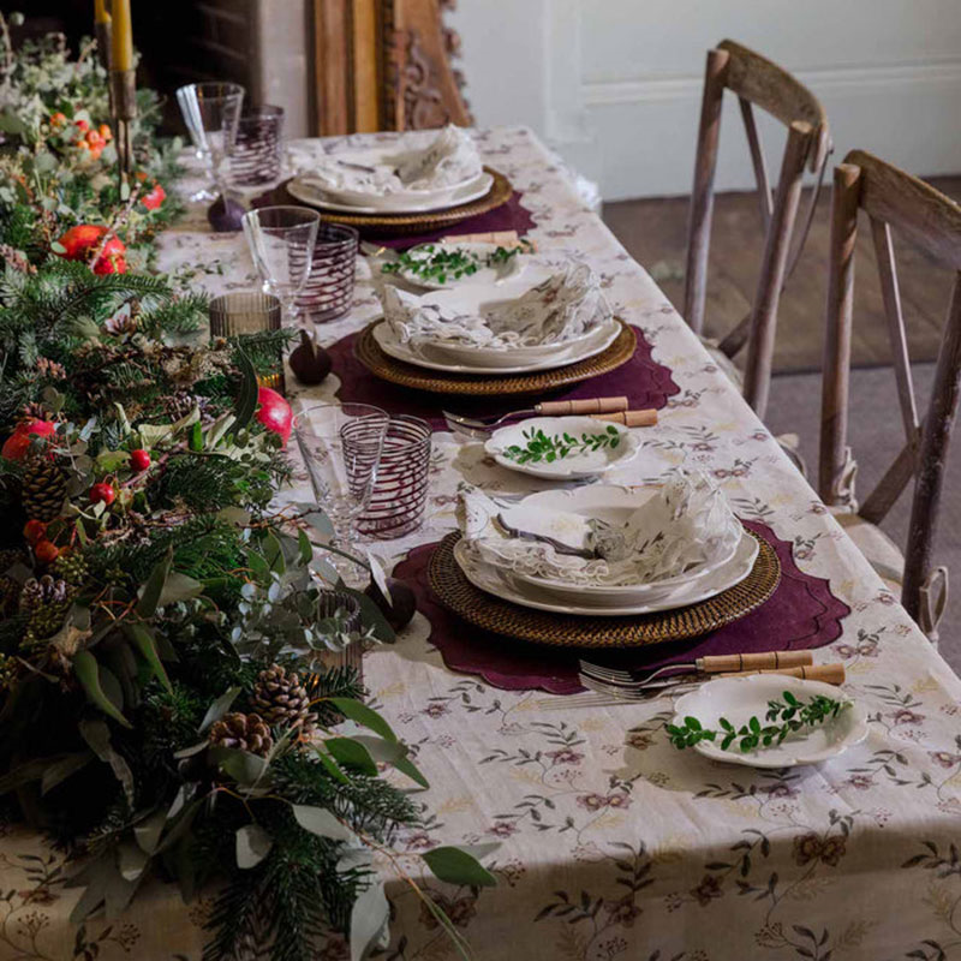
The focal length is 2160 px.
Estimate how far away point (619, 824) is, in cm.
175.5
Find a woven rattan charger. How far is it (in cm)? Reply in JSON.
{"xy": [598, 627], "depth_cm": 197.2}
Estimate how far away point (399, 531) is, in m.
2.205
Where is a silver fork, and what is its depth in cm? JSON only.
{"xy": [703, 666], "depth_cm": 192.7}
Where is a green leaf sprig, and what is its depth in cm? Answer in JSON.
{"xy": [754, 729], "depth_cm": 181.3}
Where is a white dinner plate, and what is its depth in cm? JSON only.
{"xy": [569, 607], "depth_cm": 198.9}
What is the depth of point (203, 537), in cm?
186.3
